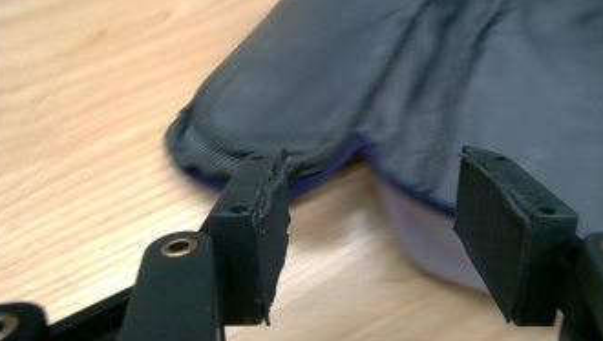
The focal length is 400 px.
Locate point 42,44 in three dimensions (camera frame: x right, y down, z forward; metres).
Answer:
(-0.164, -0.081, 0.263)

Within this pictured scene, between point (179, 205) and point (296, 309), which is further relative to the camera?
point (179, 205)

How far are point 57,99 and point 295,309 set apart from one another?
7.11 inches

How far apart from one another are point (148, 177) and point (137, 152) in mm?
18

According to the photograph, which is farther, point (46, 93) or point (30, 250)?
point (46, 93)

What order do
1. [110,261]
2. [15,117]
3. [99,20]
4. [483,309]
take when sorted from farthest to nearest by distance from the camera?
[99,20], [15,117], [110,261], [483,309]

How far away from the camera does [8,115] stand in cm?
22.7

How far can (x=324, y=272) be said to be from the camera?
0.160m

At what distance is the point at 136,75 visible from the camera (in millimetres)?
237

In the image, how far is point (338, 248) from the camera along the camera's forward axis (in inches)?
6.48

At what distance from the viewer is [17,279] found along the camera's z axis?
0.172 m

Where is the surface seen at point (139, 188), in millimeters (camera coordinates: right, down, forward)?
(-74, 8, 191)

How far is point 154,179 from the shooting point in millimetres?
193

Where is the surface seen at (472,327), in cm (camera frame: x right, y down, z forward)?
(6.3, 5.8, 14.2)

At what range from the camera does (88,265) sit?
0.173 meters

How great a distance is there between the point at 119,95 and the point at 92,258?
0.097 m

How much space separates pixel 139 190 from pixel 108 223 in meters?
0.019

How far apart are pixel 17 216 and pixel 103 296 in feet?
0.206

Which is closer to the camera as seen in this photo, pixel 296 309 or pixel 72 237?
pixel 296 309

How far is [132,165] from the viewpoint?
0.655 feet

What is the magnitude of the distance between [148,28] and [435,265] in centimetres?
22.9

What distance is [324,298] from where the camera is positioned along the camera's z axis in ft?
0.506

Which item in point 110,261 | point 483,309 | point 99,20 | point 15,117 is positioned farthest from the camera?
point 99,20
